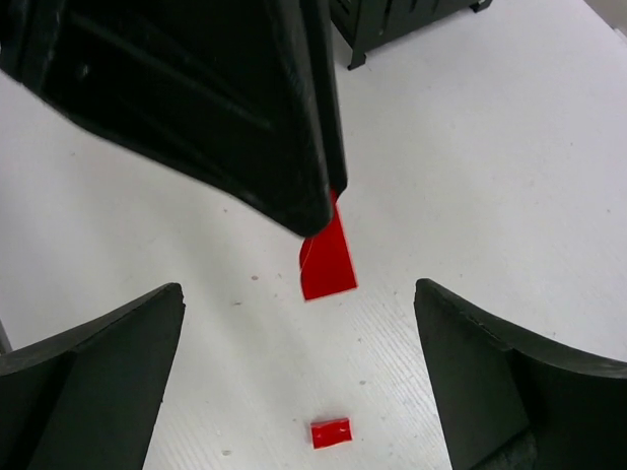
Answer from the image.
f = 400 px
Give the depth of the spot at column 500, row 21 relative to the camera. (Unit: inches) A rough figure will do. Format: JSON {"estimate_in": 18}
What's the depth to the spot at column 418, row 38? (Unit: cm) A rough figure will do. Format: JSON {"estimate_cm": 44}
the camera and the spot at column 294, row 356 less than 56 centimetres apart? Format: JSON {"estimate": true}
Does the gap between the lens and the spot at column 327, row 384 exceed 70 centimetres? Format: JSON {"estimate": false}
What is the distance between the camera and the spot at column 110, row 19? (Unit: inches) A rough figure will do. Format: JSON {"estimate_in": 3}
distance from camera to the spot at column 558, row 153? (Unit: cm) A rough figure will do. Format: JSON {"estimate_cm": 41}
